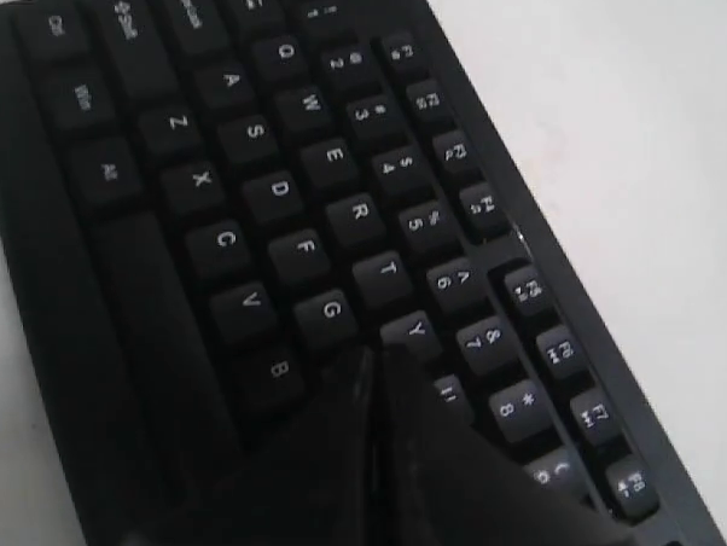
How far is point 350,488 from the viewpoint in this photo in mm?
67

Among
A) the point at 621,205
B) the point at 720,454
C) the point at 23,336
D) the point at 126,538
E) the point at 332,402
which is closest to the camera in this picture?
the point at 332,402

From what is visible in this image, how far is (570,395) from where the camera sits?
162 millimetres

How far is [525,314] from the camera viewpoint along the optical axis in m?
0.167

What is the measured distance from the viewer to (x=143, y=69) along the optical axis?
0.170m

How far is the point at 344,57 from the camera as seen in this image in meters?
0.183

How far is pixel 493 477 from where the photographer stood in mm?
70

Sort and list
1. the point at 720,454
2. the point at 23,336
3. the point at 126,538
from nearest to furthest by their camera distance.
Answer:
the point at 126,538 < the point at 23,336 < the point at 720,454

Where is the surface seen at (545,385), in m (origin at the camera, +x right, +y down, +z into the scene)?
(0.049, 0.031, 0.164)

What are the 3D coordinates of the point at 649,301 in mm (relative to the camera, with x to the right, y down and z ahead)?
(99, 10, 208)

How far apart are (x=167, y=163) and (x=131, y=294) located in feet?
0.124

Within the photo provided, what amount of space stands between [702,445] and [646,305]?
4.7 centimetres

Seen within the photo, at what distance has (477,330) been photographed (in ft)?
0.536

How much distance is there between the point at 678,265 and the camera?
0.215 m

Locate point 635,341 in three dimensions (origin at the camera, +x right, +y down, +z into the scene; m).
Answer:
(0.091, 0.023, 0.202)

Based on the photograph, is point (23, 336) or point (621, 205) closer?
point (23, 336)

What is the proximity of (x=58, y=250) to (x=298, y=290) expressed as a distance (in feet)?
0.204

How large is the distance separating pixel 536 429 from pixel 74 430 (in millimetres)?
115

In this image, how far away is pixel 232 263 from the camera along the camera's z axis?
157 millimetres

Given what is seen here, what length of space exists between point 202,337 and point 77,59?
0.088m

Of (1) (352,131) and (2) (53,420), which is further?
(1) (352,131)

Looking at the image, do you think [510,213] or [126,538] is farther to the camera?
[510,213]
